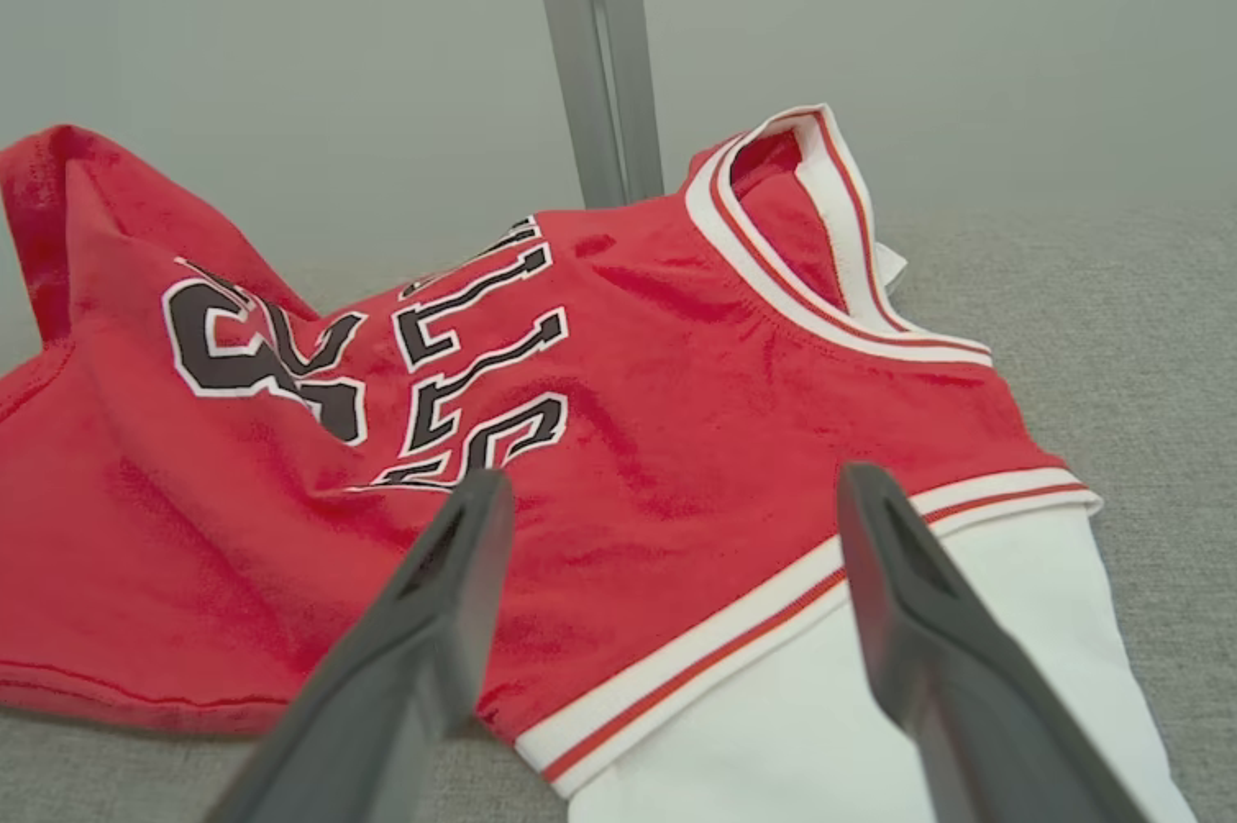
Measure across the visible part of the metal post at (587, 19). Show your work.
True span ~ 7.7 cm
Endpoints: (548, 25), (644, 12)
Apparent span = sqrt((644 - 548)**2 + (25 - 12)**2) = 97 px
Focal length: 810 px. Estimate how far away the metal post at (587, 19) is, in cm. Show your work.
Depth = focal length * true span / apparent span = 810 * 7.7 / 97 = 64.3 cm
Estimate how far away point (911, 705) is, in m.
0.081
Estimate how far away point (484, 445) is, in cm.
25.2
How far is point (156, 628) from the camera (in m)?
0.222
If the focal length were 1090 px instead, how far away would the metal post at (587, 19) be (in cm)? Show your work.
Depth = focal length * true span / apparent span = 1090 * 7.7 / 97 = 86.5 cm
